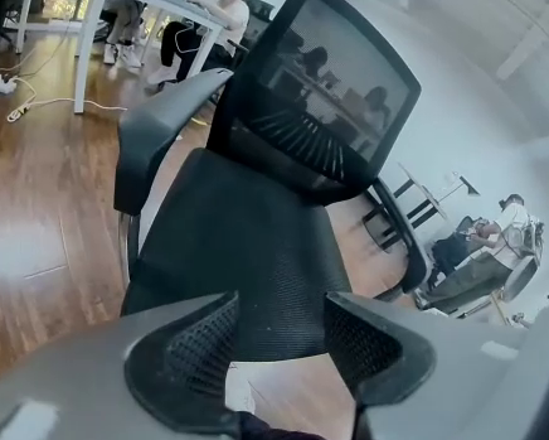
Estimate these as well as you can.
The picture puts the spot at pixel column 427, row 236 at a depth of ninety-two inches.
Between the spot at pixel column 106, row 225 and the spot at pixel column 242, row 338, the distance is twenty-seven inches.
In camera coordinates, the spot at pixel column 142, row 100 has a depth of forty-three inches.
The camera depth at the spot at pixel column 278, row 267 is fifteen inches.
